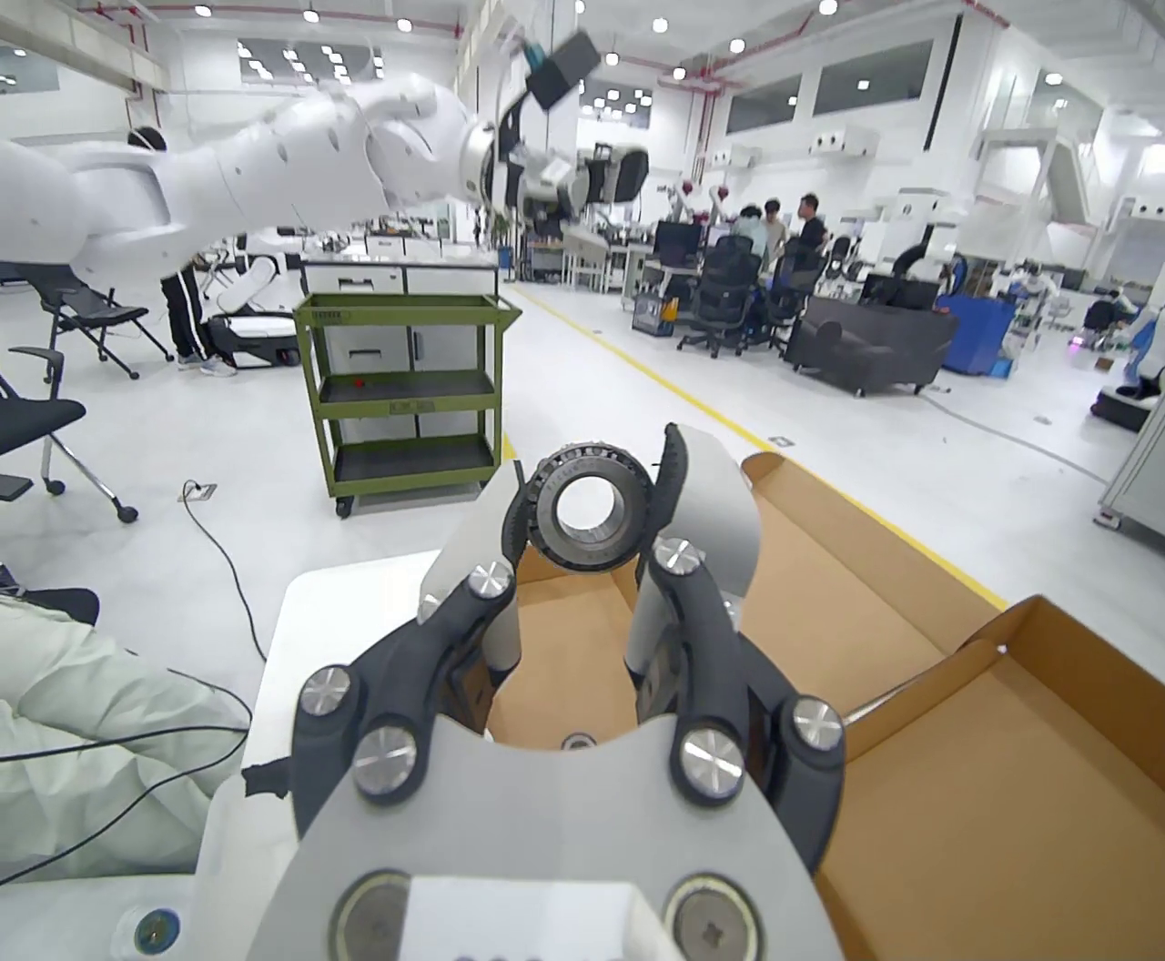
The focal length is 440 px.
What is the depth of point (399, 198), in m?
0.46
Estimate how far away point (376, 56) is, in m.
5.36
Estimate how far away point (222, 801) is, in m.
0.28
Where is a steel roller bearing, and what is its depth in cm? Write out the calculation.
Position in the image: (608, 545)
Edges: (577, 571), (596, 444)
Size in the image = √((596 - 577)² + (571 - 444)²) = 128 px
Actual size ≈ 3.5 cm
Depth = focal length × actual size / size in the image = 440 × 3.5 / 128 = 12.0 cm
